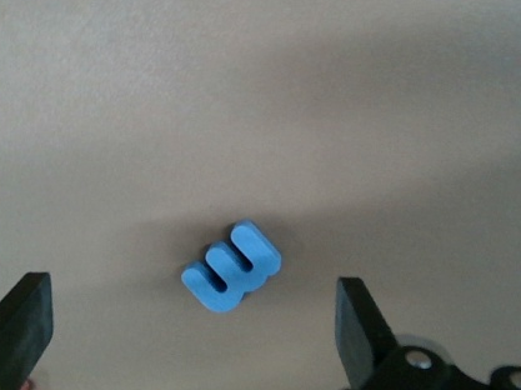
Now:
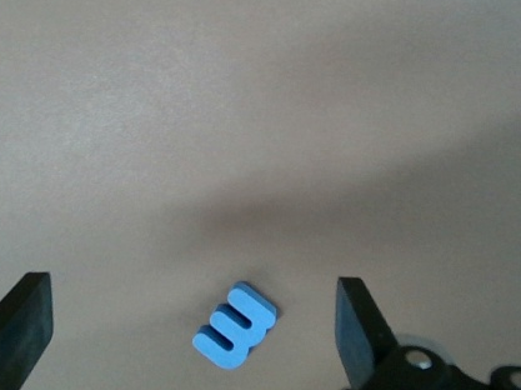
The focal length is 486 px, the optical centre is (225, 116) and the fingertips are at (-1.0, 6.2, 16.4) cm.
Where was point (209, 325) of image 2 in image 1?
[204, 261]
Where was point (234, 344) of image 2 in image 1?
[228, 286]
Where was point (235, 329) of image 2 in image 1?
[232, 270]
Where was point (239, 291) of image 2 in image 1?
[245, 229]
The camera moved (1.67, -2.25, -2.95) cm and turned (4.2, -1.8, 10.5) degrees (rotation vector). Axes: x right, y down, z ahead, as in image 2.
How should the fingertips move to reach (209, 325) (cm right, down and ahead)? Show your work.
In image 1: (204, 261)
Lens distortion: small
With the camera's turn undone = (204, 261) rotated by (-4.2, 1.8, -10.5) degrees = (250, 301)
Parallax in x = 250 - 209 = 41 px
Pixels from centre = 250 - 225 = 25 px
Depth = (focal length · move right - pixels from centre · move ahead) / parallax = (486 · 1.67 - 25 · (-2.95)) / 41 = (811.62 - (-73.75)) / 41 = 885.37 / 41 = 21.6 cm
Right of the camera = (x - centre x) · depth / focal length = (209 - 225) · 21.6 / 486 = -0.7 cm
Down from the camera = (y - centre y) · depth / focal length = (325 - 116) · 21.6 / 486 = 9.3 cm
From the fingertips = (right, down, depth) - fingertips = (-0.7, 9.3, 21.6) - (-1.0, 6.2, 16.4) = (0.3, 3.1, 5.2) cm
Would the fingertips close on that exact spot? no
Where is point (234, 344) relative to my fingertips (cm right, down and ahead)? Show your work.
In image 1: (228, 286)
Lens distortion: small
With the camera's turn undone = (228, 286) rotated by (-4.2, 1.8, -10.5) degrees = (279, 322)
Parallax in x = 279 - 234 = 45 px
Pixels from centre = 279 - 225 = 54 px
Depth = (focal length · move right - pixels from centre · move ahead) / parallax = (486 · 1.67 - 54 · (-2.95)) / 45 = (811.62 - (-159.3)) / 45 = 970.92 / 45 = 21.6 cm
Right of the camera = (x - centre x) · depth / focal length = (234 - 225) · 21.6 / 486 = 0.4 cm
Down from the camera = (y - centre y) · depth / focal length = (344 - 116) · 21.6 / 486 = 10.1 cm
From the fingertips = (right, down, depth) - fingertips = (0.4, 10.1, 21.6) - (-1.0, 6.2, 16.4) = (1.4, 3.9, 5.2) cm
Would the fingertips close on that exact spot? no
